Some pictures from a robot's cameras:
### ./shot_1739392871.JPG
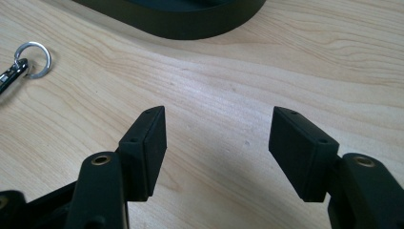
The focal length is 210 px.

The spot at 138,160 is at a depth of 2.8 in.
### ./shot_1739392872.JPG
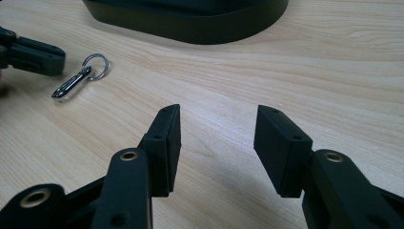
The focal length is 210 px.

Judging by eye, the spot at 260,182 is 4.9 in from the camera.
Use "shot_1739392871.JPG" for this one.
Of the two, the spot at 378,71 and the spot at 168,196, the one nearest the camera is the spot at 168,196.
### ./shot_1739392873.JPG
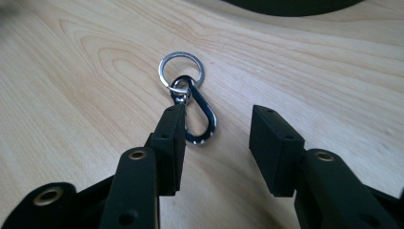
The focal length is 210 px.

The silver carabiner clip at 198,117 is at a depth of 5.1 in.
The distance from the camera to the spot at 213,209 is 4.1 in.
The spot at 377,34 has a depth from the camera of 4.9 in.
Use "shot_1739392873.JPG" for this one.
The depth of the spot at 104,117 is 5.7 in.
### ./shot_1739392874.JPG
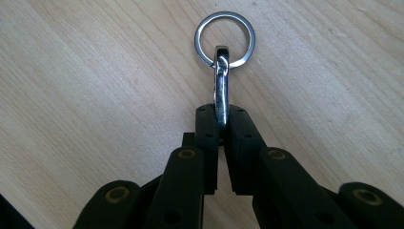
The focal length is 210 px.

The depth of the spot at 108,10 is 4.3 in.
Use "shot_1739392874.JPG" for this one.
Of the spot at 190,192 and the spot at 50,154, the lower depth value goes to the spot at 190,192.
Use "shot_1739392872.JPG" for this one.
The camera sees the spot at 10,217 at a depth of 1.9 in.
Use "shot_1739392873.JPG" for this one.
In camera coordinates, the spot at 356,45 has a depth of 4.9 in.
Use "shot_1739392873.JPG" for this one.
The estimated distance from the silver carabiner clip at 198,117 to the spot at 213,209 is 2.1 in.
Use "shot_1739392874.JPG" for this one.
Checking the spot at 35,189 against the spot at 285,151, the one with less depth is the spot at 285,151.
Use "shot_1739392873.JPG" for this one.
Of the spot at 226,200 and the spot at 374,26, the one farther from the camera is the spot at 374,26.
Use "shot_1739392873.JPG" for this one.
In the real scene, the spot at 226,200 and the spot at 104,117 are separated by 3.9 in, point to point.
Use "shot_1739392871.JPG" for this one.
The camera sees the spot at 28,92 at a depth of 6.6 in.
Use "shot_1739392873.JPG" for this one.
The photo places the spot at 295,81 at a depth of 4.9 in.
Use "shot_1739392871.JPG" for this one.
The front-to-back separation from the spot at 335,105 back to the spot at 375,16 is 1.0 in.
